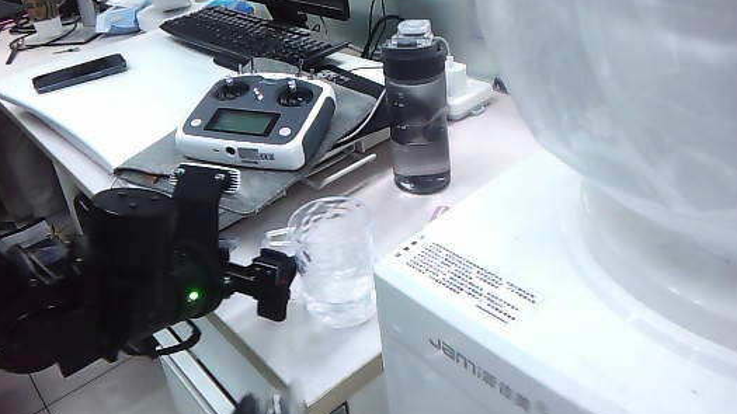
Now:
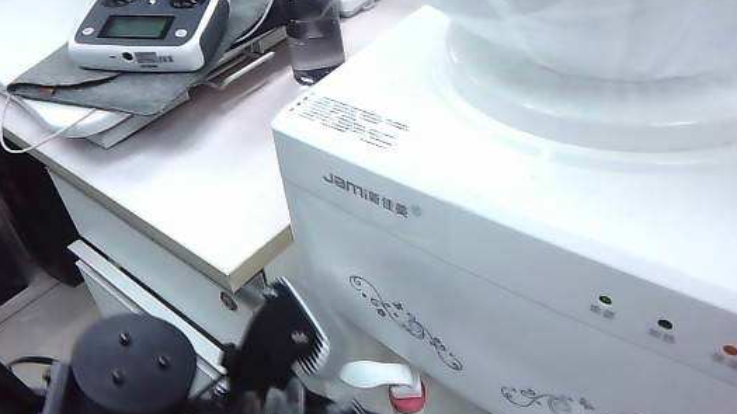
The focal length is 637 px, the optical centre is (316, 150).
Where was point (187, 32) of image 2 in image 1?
[291, 131]
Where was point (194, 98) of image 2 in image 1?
[291, 196]
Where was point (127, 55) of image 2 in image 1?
[230, 150]
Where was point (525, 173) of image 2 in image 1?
[683, 384]
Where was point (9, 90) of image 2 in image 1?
[115, 173]
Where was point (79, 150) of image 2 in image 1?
hidden
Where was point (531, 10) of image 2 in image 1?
[709, 206]
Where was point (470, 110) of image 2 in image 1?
[610, 284]
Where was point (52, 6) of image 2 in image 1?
[166, 89]
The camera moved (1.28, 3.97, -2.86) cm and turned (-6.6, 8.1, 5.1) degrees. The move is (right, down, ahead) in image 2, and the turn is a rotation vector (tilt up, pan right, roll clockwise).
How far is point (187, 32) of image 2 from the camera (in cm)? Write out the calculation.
Same point in image 1: (291, 131)
Lens distortion: small
Corrected for the turn = (291, 131) rotated by (6.6, -8.1, -5.1) degrees = (194, 63)
Shift in y = 63 - 32 = 31 px
Pixels from centre = 63 - 150 = -87 px
Depth = (focal length * move down - pixels from centre * move ahead) / shift = (637 * 3.97 - (-87) * (-2.86)) / 31 = (2528.89 - 248.82) / 31 = 2280.07 / 31 = 73.6 cm
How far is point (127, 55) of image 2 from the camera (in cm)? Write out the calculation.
Same point in image 1: (230, 150)
Lens distortion: small
Corrected for the turn = (230, 150) rotated by (6.6, -8.1, -5.1) degrees = (132, 87)
Shift in y = 87 - 55 = 32 px
Pixels from centre = 87 - 150 = -63 px
Depth = (focal length * move down - pixels from centre * move ahead) / shift = (637 * 3.97 - (-63) * (-2.86)) / 32 = (2528.89 - 180.18) / 32 = 2348.71 / 32 = 73.4 cm
